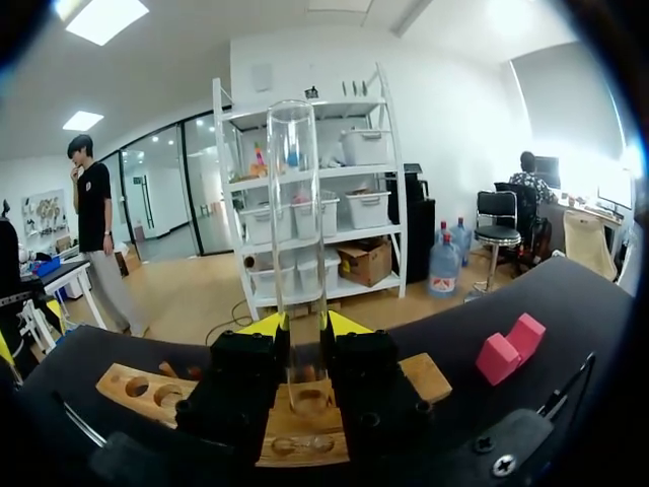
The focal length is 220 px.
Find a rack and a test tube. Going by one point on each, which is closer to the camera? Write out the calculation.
Rack: at (239, 124), depth ~ 139.2 cm
Test tube: at (294, 183), depth ~ 9.6 cm
Depths: 9.6 < 139.2
Answer: test tube
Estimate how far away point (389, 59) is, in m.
1.44
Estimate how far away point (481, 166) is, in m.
1.70
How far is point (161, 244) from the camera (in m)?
3.51
